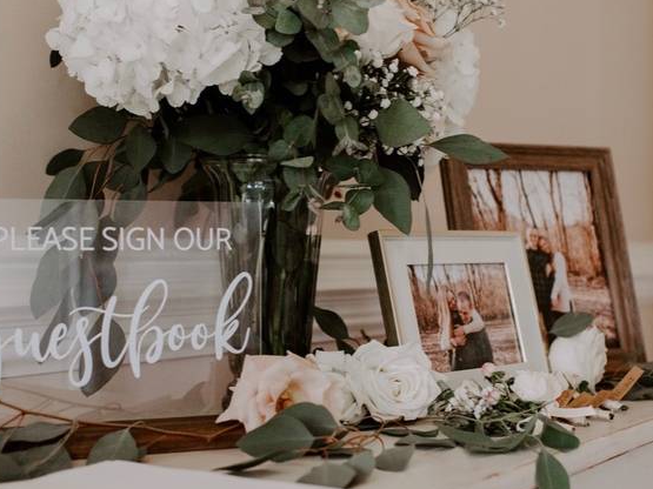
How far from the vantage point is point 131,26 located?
2.74 feet

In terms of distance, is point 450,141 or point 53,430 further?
point 450,141

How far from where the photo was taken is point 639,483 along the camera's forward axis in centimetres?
102

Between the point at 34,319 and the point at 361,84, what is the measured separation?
365mm

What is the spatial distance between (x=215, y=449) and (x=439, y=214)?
2.65ft

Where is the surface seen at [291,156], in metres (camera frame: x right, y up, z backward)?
(-0.03, 0.08, -0.90)

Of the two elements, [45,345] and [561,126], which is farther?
[561,126]

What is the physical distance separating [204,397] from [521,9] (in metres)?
1.12

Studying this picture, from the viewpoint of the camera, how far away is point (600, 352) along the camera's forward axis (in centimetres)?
119

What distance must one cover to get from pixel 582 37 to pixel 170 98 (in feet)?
4.04

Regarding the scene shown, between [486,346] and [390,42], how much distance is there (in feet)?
1.29

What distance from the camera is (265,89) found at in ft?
2.94

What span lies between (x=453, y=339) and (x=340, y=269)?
279 mm

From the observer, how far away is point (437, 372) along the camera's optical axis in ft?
3.42

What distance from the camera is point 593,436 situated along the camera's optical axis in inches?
36.0

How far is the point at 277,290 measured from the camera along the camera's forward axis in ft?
3.11

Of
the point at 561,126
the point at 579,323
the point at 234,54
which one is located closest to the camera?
the point at 234,54

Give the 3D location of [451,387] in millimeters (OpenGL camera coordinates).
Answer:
(133, -152, -1039)

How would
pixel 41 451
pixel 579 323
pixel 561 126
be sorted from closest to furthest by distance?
pixel 41 451 < pixel 579 323 < pixel 561 126

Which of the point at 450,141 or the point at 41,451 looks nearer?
the point at 41,451

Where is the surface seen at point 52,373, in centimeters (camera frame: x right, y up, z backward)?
(-21, -10, -76)

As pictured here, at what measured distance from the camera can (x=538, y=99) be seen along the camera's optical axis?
1764 mm

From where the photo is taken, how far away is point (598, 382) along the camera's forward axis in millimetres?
1218
